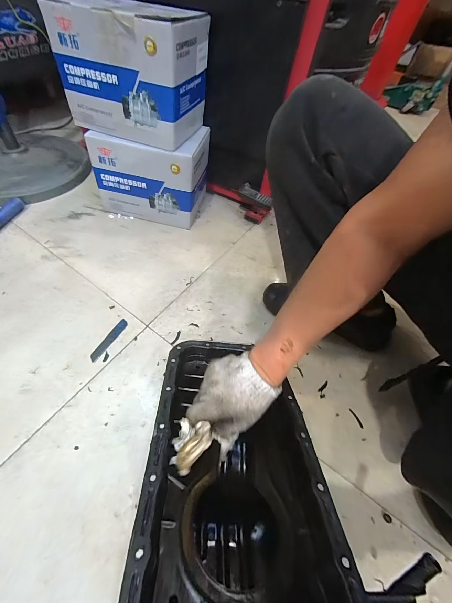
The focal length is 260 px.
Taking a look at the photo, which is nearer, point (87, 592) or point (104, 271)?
point (87, 592)

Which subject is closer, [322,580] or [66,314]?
[322,580]

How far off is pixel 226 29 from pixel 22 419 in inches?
34.17

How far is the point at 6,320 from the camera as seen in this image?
51.0 cm

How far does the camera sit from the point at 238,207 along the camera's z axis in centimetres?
83.3

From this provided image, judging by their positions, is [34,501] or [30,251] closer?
[34,501]

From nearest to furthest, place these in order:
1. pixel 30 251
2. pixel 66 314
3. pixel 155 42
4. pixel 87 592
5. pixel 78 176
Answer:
pixel 87 592 < pixel 155 42 < pixel 66 314 < pixel 30 251 < pixel 78 176

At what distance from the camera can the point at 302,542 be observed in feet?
1.01

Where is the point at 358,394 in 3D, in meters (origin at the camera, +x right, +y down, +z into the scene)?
(0.251, 0.172, 0.530)

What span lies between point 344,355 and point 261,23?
2.354 feet

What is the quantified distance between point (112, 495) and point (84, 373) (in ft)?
0.64

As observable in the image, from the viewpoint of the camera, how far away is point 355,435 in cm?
48.8

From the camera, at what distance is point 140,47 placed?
415mm

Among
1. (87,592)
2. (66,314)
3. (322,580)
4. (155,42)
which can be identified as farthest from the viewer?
(66,314)

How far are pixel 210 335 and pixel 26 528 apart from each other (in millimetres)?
385

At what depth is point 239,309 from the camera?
603mm

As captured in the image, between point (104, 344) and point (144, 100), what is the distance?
0.51 metres

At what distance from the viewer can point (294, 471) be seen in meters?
0.36

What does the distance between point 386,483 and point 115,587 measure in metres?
0.41

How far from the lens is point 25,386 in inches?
17.57

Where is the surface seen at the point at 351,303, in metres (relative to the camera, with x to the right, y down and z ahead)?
(0.151, -0.001, 0.323)

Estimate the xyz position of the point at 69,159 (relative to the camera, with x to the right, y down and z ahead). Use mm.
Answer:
(-540, -492, 799)

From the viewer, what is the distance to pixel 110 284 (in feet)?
1.94
